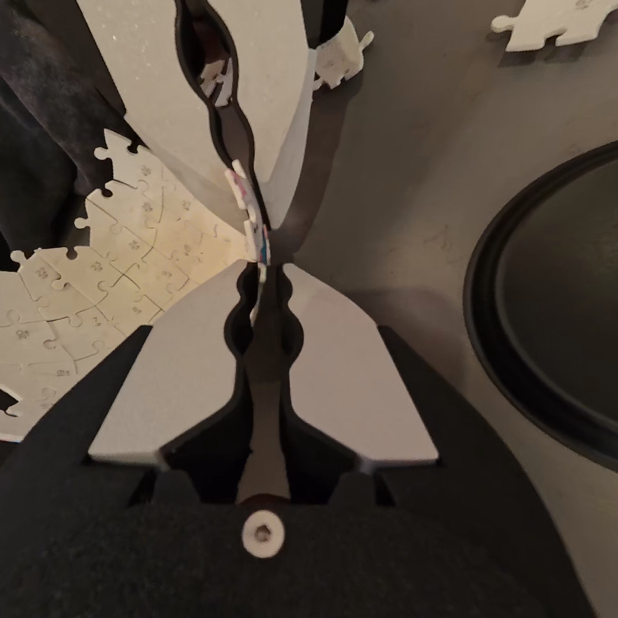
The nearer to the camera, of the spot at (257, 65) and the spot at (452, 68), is the spot at (257, 65).
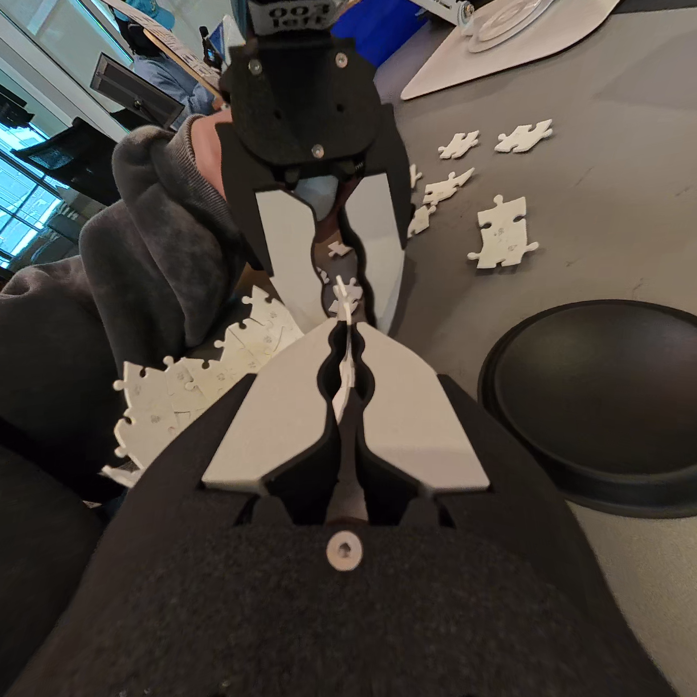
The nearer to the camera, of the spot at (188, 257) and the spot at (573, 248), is the spot at (573, 248).
